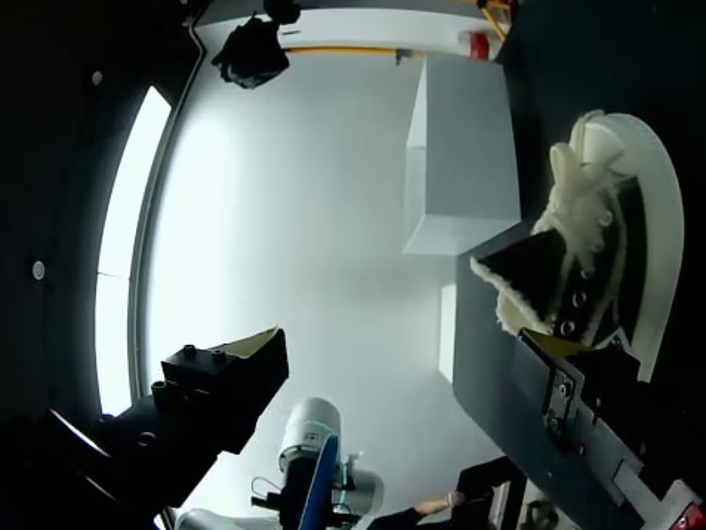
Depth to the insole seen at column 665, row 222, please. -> 115 millimetres.
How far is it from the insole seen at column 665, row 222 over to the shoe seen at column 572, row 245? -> 68 millimetres.
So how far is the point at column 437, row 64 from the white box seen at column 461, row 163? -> 187 millimetres.
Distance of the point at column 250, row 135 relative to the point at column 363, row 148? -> 751 millimetres.
